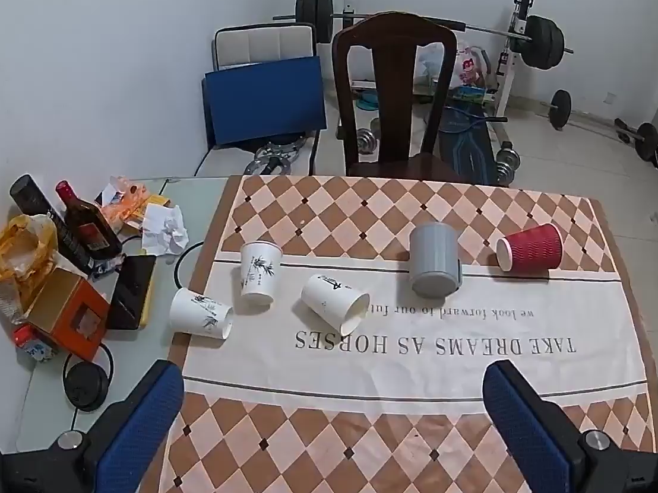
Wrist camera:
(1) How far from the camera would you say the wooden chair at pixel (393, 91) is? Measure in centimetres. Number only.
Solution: 113.1
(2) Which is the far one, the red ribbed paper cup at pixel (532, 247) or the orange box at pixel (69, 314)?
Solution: red ribbed paper cup
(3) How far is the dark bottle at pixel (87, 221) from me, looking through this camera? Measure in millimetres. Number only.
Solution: 596
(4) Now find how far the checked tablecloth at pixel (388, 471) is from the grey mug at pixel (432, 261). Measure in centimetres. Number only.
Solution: 32.8
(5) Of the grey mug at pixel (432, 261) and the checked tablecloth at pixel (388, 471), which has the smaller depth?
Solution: checked tablecloth
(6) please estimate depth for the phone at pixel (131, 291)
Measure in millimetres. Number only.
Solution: 610
